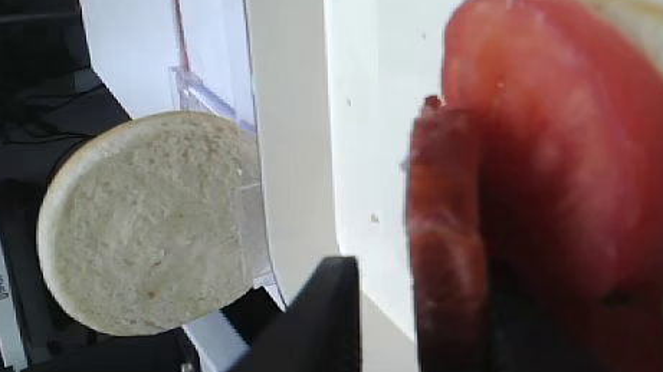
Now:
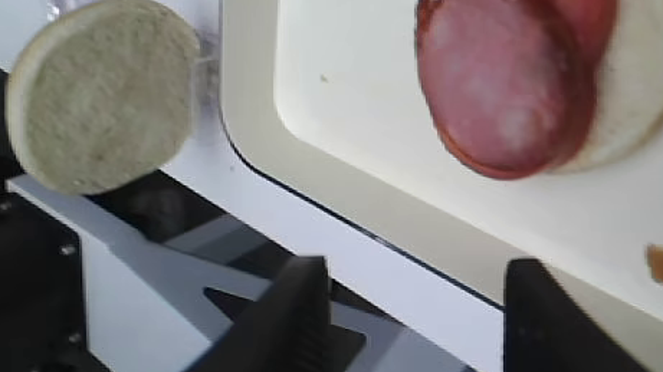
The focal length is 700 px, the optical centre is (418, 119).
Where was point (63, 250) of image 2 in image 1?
[183, 369]
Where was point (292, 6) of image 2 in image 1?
[342, 123]
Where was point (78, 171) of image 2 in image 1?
[125, 310]
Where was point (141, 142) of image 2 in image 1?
[203, 276]
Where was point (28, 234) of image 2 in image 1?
[154, 341]
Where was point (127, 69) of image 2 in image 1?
[175, 194]
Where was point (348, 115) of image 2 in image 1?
[402, 271]
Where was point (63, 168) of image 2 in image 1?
[105, 306]
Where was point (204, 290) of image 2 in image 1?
out of view
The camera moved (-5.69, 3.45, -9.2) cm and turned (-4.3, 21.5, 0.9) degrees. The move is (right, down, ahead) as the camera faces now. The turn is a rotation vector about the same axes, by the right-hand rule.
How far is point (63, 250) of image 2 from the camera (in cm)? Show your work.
In image 1: (183, 369)
Lens distortion: small
Corrected for the turn = (183, 369) rotated by (4.3, -21.5, -0.9) degrees = (-153, 368)
Parallax in x = -153 − 63 = -216 px
Pixels from centre = -153 − 418 = -571 px
Depth = (focal length × move right − pixels from centre × move ahead) ÷ parallax = (700 × (-5.69) − (-571) × (-9.2)) ÷ (-216) = (-3983 − 5253.2) ÷ (-216) = -9236.2 ÷ (-216) = 42.8 cm
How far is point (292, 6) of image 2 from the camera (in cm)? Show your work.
In image 1: (342, 123)
Lens distortion: small
Corrected for the turn = (342, 123) rotated by (4.3, -21.5, -0.9) degrees = (49, 71)
Parallax in x = 49 − 292 = -243 px
Pixels from centre = 49 − 418 = -369 px
Depth = (focal length × move right − pixels from centre × move ahead) ÷ parallax = (700 × (-5.69) − (-369) × (-9.2)) ÷ (-243) = (-3983 − 3394.8) ÷ (-243) = -7377.8 ÷ (-243) = 30.4 cm
